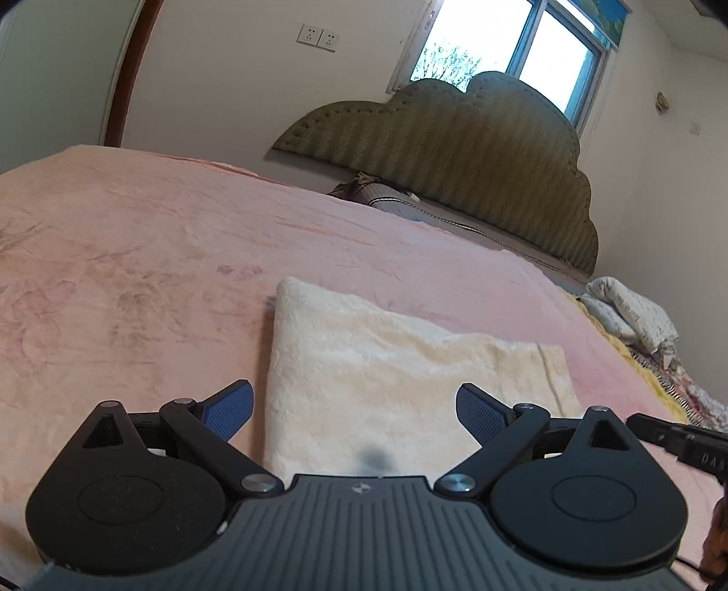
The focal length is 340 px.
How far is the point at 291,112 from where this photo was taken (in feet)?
3.915

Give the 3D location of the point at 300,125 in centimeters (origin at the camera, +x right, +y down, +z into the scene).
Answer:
(-23.8, -72.4, 120.3)

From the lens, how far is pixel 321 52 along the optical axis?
1.083 metres

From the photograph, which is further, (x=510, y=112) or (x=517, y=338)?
(x=510, y=112)

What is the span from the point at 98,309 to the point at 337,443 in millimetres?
205

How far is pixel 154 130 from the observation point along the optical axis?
43.13 inches

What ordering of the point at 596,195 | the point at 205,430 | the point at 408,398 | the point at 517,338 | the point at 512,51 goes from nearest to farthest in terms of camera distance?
the point at 205,430 < the point at 408,398 < the point at 517,338 < the point at 512,51 < the point at 596,195

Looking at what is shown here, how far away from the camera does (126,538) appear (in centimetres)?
3.8

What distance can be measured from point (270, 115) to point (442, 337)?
4.157 feet

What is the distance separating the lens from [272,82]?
111.1 centimetres

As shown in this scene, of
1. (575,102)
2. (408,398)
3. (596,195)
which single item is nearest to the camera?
(408,398)

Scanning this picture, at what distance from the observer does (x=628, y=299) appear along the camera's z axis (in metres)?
0.846

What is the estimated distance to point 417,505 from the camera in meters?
0.055

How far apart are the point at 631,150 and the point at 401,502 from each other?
2466mm

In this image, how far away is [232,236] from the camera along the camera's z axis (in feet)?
1.241

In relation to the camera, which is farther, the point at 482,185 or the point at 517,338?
the point at 482,185

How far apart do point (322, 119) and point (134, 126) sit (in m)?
0.823

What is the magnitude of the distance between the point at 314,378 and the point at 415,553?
16.2 centimetres

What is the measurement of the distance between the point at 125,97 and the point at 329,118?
89.0cm

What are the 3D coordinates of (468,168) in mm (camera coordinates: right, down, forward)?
(495, -633, 1408)

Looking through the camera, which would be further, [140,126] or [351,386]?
[140,126]

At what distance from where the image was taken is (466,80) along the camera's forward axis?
4.151 feet

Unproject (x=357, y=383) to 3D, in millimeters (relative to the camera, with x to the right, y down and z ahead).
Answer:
(-2, 49, 219)
